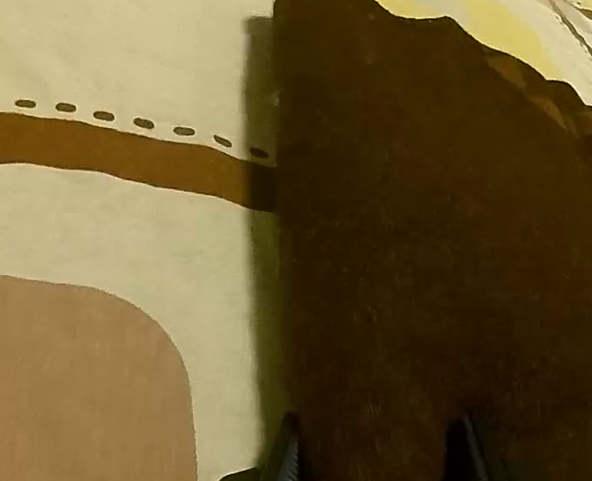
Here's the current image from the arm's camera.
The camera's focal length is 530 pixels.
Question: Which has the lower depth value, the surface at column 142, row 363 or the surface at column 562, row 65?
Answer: The surface at column 142, row 363

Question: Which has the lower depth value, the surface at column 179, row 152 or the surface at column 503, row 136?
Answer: The surface at column 179, row 152

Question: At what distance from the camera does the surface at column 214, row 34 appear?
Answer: 0.207 metres

